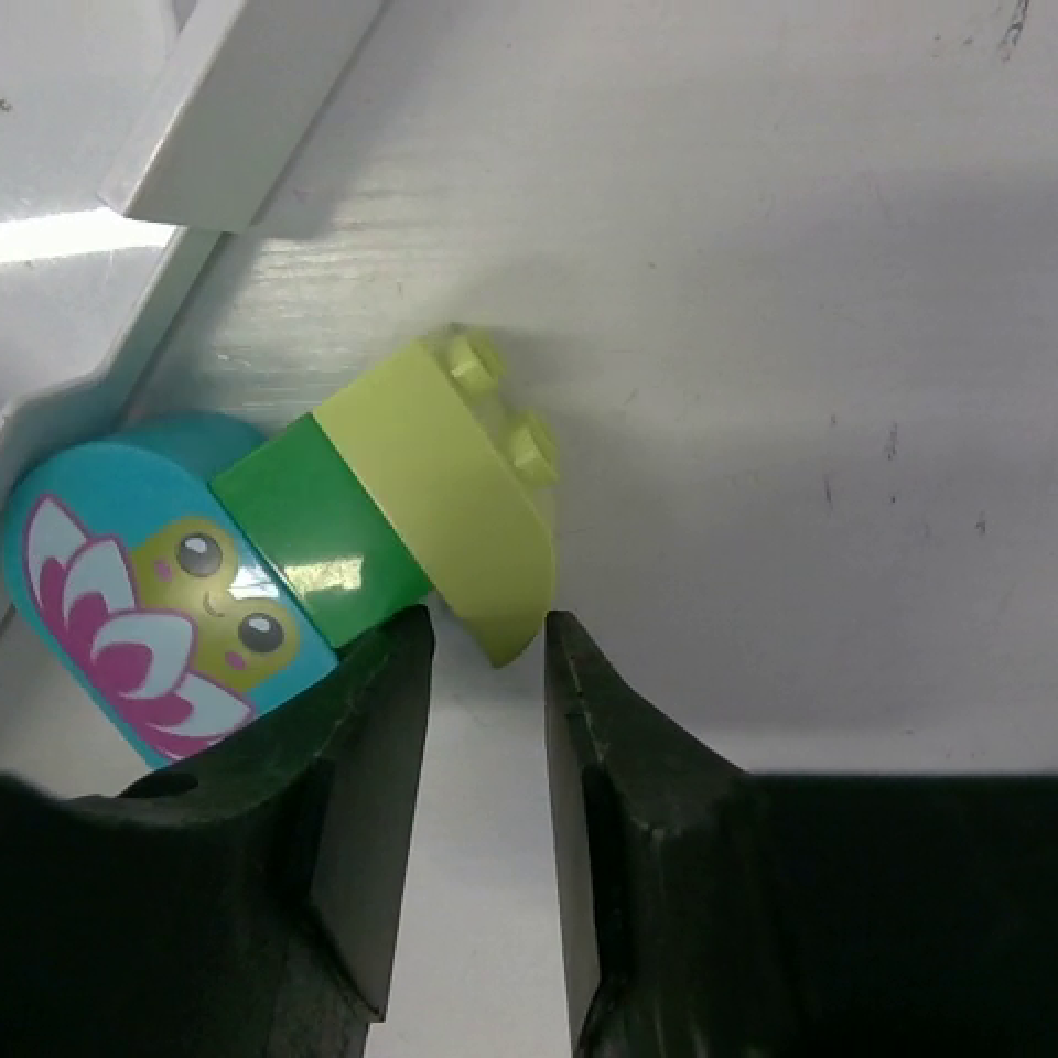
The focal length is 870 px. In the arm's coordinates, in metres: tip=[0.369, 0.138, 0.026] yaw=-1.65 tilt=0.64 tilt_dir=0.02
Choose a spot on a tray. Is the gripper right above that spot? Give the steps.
Tray: pixel (234, 98)
Where the gripper would land: (484, 631)
Error right in the image: about -0.029 m
Error up in the image: about 0.080 m
Image right, in the arm's axes = (cos(yaw), sin(yaw)) = (cos(-1.65), sin(-1.65)) = (-0.079, -0.997)
Image up, in the arm's axes = (-sin(yaw), cos(yaw)) = (0.997, -0.079)
Move = error right * image right + error up * image up = -0.029 * (-0.079, -0.997) + 0.080 * (0.997, -0.079) = (0.082, 0.023) m
Target = tip + move = (0.369, 0.138) + (0.082, 0.023) = (0.451, 0.161) m
Distance to move = sqrt(0.082^2 + 0.023^2) = 0.085 m
Lined up (within 0.02 m)? 0.085 >= 0.02, so no
